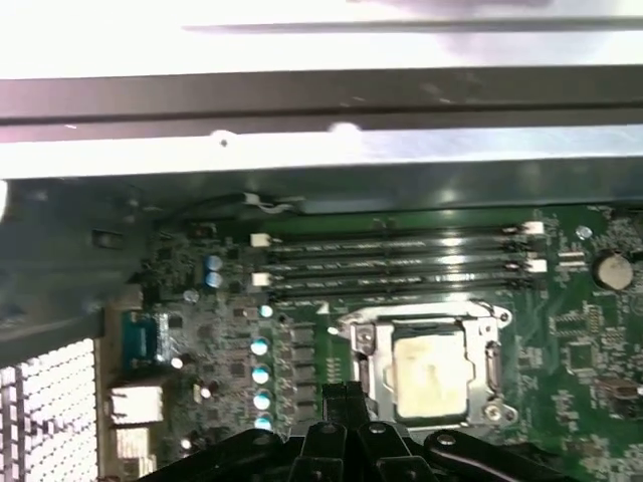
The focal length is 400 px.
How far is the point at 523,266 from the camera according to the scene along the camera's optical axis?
0.21 meters

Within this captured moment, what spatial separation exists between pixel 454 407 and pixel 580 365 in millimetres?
81

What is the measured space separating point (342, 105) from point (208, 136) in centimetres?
2.6

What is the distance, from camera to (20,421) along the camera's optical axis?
133 millimetres

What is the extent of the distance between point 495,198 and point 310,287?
11.0 cm

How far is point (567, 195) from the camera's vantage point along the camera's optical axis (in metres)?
0.20

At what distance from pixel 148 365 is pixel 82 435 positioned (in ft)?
0.16

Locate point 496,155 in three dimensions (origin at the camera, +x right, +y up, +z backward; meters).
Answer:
(0.035, 0.018, -0.078)

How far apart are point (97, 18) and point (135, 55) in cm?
3.2

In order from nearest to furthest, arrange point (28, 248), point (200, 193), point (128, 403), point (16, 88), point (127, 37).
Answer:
1. point (16, 88)
2. point (28, 248)
3. point (200, 193)
4. point (128, 403)
5. point (127, 37)

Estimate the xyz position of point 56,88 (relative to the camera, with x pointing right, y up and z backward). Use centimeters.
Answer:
(-4.9, 2.9, -7.4)

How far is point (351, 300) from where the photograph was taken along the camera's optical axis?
0.22m

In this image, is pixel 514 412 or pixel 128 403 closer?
pixel 128 403

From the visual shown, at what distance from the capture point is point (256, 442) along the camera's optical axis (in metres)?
0.10

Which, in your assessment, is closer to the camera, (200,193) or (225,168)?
(225,168)

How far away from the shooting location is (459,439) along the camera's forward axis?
0.11 metres

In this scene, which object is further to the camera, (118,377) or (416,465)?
(118,377)

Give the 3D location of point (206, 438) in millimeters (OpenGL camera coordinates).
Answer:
(-61, -104, -214)

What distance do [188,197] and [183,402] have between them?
0.399ft

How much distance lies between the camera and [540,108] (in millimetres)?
78

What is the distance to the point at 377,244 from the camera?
8.85 inches

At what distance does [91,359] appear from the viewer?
17.8 cm

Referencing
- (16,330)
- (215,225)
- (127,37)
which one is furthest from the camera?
(127,37)
